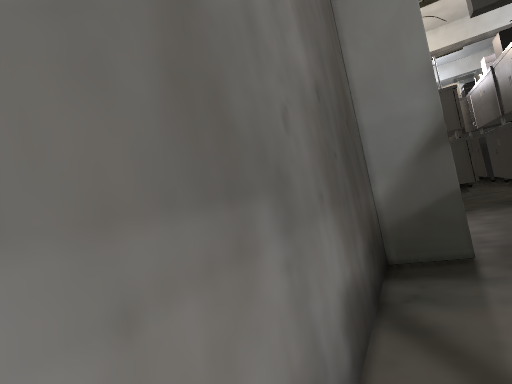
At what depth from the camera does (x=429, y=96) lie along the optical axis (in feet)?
5.511

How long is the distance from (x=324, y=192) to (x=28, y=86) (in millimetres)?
775

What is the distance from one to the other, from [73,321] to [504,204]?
3.717 meters

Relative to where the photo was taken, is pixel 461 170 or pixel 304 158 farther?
pixel 461 170

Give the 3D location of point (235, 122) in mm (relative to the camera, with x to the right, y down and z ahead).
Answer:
(-33, -113, 506)

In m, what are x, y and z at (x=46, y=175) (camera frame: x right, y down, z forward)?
(-0.154, -0.012, 0.229)

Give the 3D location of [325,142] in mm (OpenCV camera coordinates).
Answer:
(233, -166, 1043)

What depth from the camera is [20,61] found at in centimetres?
22.9

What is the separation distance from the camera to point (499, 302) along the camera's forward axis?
1130mm

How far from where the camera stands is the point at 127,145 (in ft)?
0.988

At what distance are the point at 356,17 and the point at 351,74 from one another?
1.052 feet

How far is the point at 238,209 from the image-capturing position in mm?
461

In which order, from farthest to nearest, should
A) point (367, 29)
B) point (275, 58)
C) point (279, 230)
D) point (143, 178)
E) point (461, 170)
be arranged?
point (461, 170)
point (367, 29)
point (275, 58)
point (279, 230)
point (143, 178)

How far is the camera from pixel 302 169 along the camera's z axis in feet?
2.518

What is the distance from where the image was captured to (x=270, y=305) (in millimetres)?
490

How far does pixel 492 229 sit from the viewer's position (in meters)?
2.157

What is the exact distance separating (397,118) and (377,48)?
41.8cm

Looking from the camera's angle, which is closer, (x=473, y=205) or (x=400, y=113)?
(x=400, y=113)

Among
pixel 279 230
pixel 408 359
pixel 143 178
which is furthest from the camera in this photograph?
pixel 408 359

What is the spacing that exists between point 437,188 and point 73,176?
72.51 inches

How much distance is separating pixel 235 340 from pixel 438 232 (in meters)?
1.674

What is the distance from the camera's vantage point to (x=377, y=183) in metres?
1.831

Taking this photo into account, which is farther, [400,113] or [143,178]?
[400,113]
